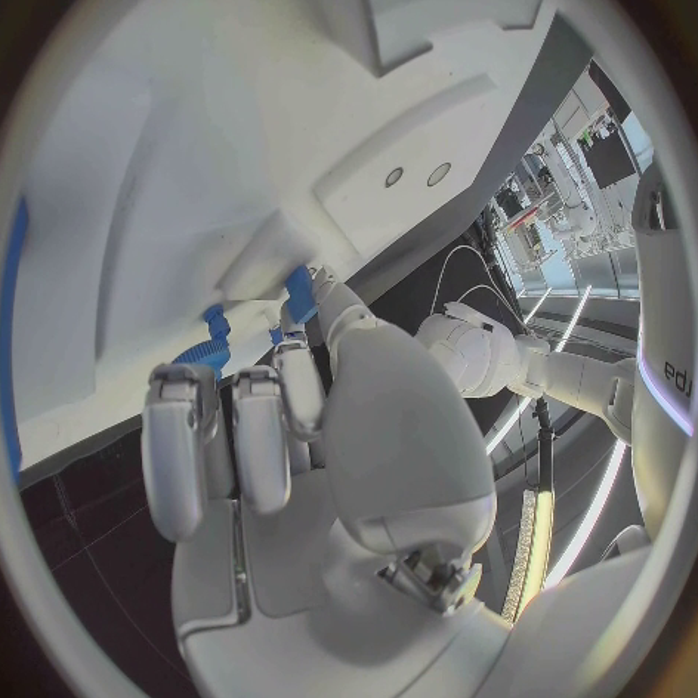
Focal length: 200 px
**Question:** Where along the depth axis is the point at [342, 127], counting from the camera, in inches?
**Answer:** Somewhere near 2.4 inches.

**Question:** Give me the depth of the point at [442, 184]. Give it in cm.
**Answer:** 13.8 centimeters or so.

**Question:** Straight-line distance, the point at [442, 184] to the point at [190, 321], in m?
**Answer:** Straight line: 0.210 meters.

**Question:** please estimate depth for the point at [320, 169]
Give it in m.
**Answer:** The point at [320, 169] sits about 0.076 meters away.

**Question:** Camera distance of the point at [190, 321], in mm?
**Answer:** The point at [190, 321] sits about 101 millimeters away.

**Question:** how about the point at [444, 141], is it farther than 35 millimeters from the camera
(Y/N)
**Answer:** Y

